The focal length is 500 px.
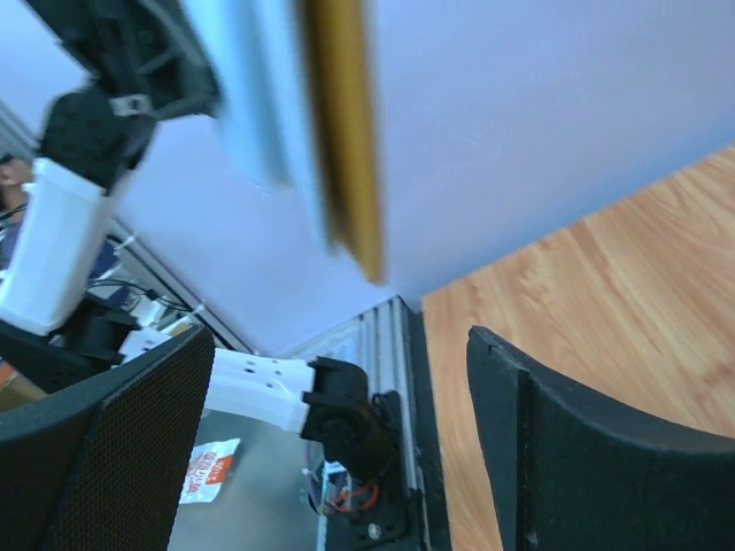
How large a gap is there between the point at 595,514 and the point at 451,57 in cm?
65.0

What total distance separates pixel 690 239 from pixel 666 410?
0.23 metres

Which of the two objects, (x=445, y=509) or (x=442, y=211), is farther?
(x=442, y=211)

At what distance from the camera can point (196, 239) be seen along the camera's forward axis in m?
0.78

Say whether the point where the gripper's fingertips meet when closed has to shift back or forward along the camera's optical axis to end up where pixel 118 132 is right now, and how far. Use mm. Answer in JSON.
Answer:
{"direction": "forward", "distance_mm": 187}

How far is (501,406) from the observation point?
0.373 ft

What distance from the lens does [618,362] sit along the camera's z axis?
515 mm

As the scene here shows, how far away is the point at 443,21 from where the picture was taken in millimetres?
611

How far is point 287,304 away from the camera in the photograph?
33.74 inches

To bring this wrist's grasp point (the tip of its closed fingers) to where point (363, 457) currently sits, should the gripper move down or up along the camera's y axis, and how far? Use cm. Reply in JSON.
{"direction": "down", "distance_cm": 17.7}

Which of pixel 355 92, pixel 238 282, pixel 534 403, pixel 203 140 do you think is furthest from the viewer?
pixel 238 282

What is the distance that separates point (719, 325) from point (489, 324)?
0.26 metres

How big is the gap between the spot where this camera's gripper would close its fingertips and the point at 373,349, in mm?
626

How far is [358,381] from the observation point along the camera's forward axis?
0.54 meters

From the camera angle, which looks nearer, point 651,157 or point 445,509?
point 445,509

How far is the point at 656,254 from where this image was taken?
592 mm

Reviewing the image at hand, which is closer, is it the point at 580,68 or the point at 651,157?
the point at 580,68

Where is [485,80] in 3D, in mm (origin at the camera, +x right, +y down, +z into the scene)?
(155, -256, 649)

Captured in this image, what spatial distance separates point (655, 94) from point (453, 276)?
0.38 meters

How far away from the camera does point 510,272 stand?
2.370ft

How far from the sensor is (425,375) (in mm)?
681

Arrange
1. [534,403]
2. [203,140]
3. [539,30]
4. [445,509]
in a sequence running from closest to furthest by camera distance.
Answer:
1. [534,403]
2. [445,509]
3. [539,30]
4. [203,140]

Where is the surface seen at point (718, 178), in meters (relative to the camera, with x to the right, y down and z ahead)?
(0.442, -0.122, 0.623)

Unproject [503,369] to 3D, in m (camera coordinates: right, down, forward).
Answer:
(0.031, 0.021, 0.113)

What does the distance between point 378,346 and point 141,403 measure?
678 millimetres

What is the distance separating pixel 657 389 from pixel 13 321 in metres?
0.60

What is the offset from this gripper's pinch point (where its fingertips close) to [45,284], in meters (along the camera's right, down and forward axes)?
(-0.266, -0.011, 0.264)
